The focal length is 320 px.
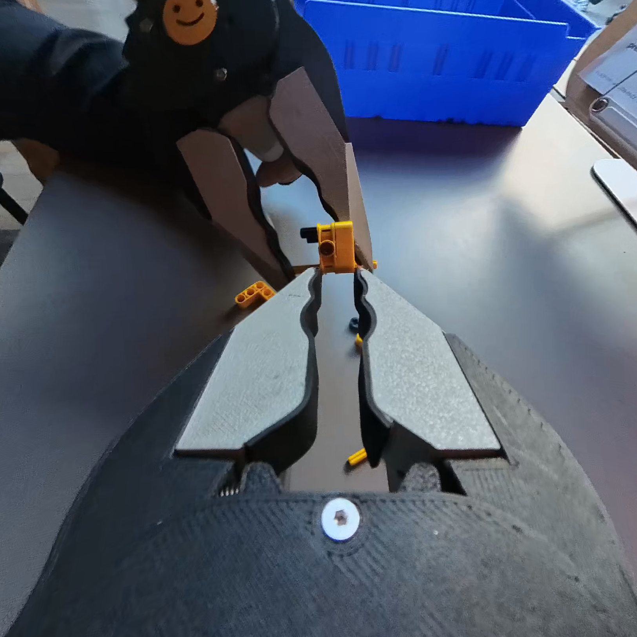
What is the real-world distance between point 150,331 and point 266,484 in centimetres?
18.2

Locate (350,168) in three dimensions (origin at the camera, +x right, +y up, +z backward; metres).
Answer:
(0.016, 0.072, -0.147)

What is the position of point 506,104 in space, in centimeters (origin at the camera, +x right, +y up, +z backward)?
(21.6, 24.6, -33.3)

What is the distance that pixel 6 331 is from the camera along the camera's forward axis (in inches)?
8.23

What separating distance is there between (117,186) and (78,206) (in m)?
0.034

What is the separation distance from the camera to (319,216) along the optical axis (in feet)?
0.890

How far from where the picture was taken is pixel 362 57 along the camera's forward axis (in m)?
0.294

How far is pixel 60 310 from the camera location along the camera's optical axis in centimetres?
21.8

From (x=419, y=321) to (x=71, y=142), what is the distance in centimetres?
32.6

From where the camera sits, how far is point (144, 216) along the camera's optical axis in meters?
0.262

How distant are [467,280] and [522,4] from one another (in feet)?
1.338

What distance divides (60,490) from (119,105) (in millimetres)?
261

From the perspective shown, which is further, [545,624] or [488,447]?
[488,447]

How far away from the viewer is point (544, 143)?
0.347 metres

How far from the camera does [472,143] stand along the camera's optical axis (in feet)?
1.117

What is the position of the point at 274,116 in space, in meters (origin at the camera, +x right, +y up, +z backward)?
(-0.020, 0.096, -0.146)

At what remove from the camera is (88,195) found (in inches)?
10.69

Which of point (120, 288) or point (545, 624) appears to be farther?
point (120, 288)

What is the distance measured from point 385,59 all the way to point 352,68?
3.3cm

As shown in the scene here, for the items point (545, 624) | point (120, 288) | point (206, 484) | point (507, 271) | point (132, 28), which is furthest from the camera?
point (507, 271)

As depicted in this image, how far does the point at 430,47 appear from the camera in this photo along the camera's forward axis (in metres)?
0.284

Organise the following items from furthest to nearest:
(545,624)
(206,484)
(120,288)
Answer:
(120,288)
(206,484)
(545,624)
